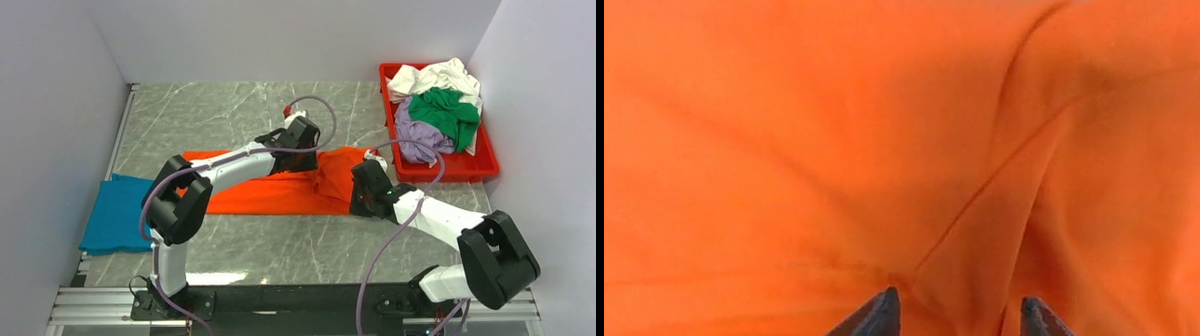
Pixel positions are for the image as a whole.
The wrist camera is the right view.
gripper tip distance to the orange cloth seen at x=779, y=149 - 7.9 cm
